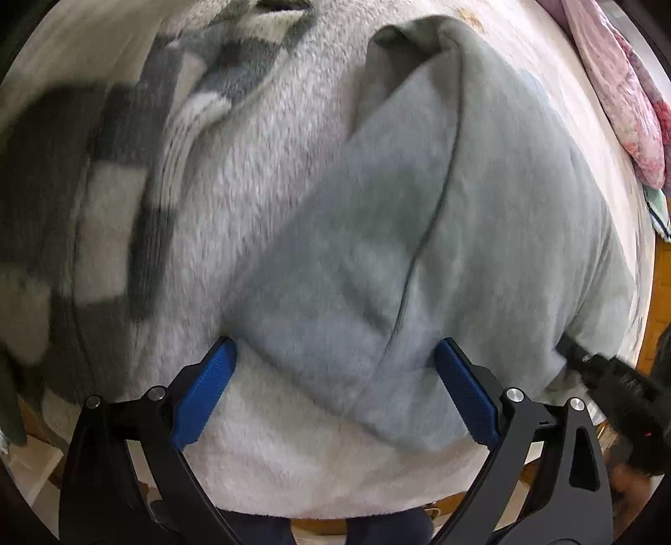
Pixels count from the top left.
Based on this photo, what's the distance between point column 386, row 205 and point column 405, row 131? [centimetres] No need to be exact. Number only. 3
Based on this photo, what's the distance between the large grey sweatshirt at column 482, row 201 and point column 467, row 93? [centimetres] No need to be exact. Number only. 5
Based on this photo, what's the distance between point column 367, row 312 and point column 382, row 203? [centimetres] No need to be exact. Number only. 4
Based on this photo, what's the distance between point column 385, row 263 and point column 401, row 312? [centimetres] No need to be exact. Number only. 2
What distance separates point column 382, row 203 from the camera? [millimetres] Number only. 90
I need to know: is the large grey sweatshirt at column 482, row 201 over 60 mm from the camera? Yes.
